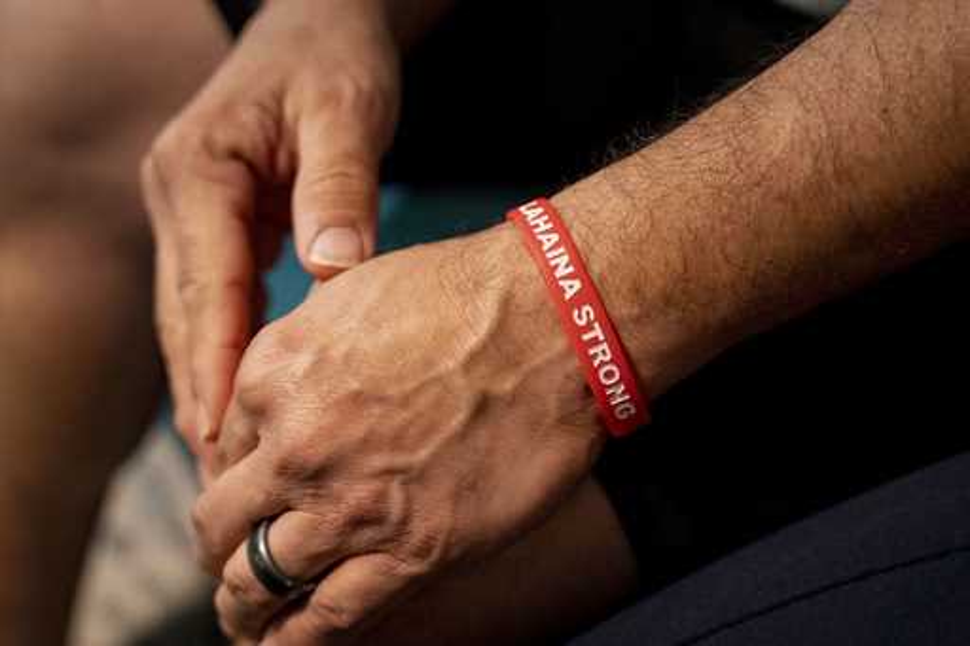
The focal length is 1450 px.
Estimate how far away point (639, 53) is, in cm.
51.1
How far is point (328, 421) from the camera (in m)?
0.377
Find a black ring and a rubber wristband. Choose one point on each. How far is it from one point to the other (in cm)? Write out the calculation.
Black ring: pixel (268, 563), depth ≈ 39.0 cm
Rubber wristband: pixel (584, 317), depth ≈ 37.5 cm
Difference in the image plane ≈ 10.7 cm
Depth difference = 39.0 - 37.5 = 1.5 cm
Distance = √(difference in the image plane² + depth difference²) = √(10.7² + 1.5²) = 10.8 cm
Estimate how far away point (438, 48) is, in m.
0.529
